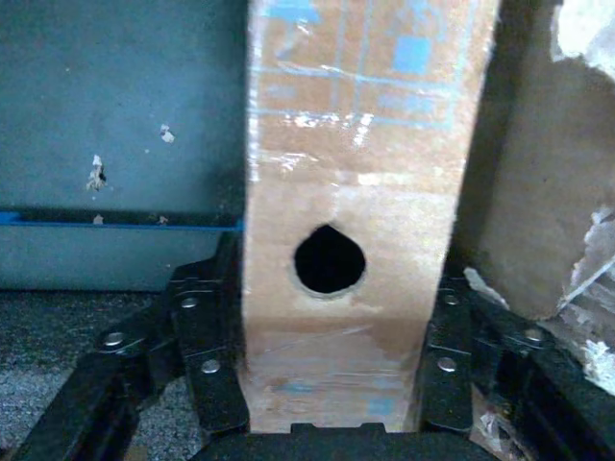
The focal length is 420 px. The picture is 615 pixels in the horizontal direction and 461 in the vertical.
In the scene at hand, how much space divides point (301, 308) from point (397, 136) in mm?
46

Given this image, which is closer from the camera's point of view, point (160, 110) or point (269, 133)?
point (269, 133)

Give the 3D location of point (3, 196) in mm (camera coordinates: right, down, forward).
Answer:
(-161, -18, 213)

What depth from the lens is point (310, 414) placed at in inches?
4.53

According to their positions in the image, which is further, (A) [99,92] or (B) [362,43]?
(A) [99,92]

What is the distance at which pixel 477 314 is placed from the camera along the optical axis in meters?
0.12

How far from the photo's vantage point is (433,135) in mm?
89

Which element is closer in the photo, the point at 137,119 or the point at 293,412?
the point at 293,412

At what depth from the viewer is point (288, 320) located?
0.337 feet

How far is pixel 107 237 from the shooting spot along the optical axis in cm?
21.2

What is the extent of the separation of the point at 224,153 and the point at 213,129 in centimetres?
1.3

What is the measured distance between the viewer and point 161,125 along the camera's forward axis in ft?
0.69

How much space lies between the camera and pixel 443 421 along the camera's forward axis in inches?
3.17

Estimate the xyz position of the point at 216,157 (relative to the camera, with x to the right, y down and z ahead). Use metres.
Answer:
(-0.048, -0.038, 0.221)

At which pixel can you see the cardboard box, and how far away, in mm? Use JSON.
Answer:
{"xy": [359, 144], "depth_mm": 88}

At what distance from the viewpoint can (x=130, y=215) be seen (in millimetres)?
222
